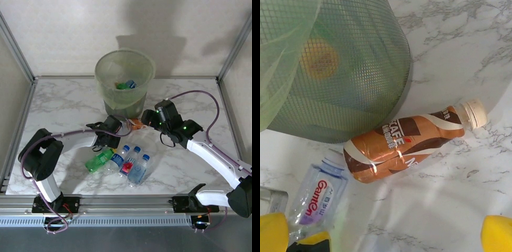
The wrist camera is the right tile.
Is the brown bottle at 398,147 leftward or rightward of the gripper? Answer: right
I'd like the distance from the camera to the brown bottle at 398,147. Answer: 25.6cm
